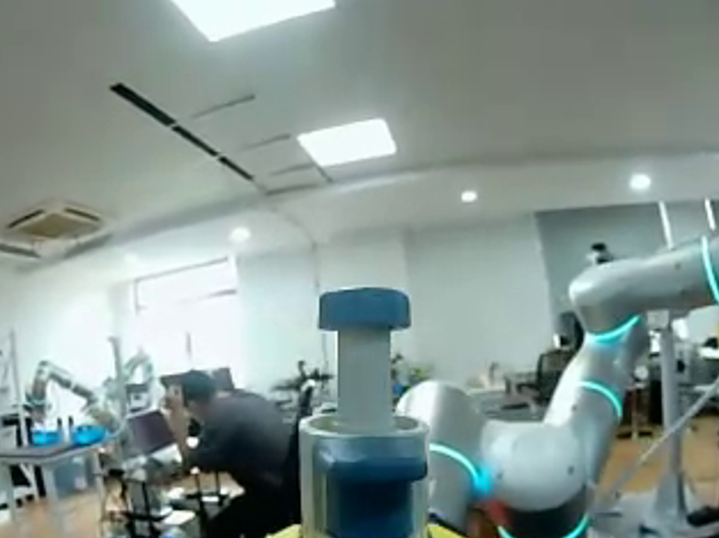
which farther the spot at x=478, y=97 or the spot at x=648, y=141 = spot at x=648, y=141
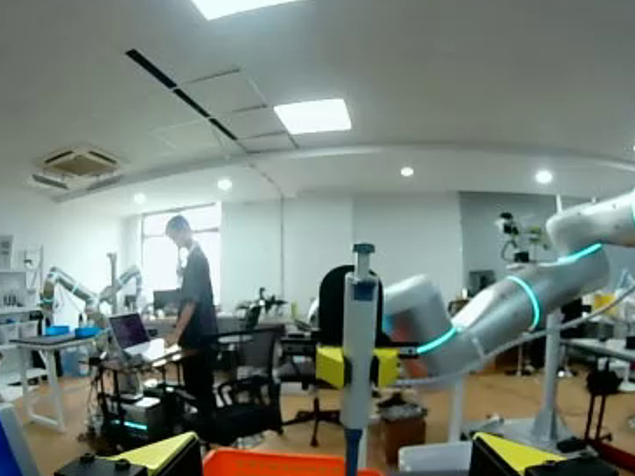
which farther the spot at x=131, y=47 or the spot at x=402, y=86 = spot at x=402, y=86
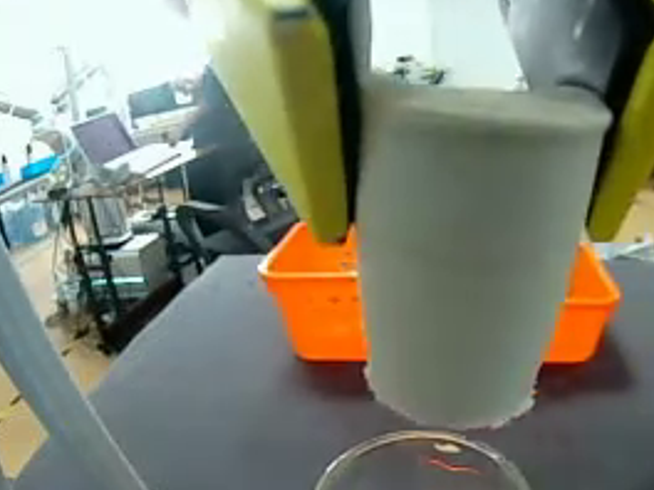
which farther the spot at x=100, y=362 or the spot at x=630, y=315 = spot at x=100, y=362
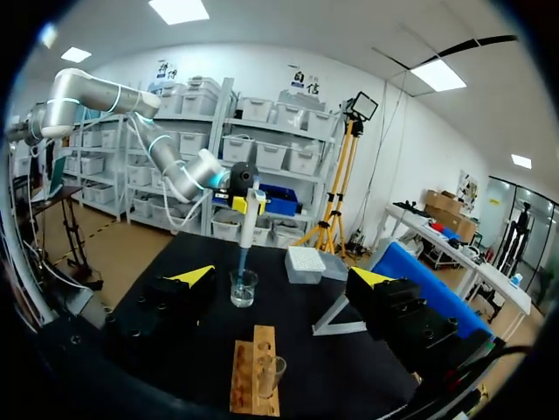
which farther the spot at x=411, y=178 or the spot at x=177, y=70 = spot at x=411, y=178
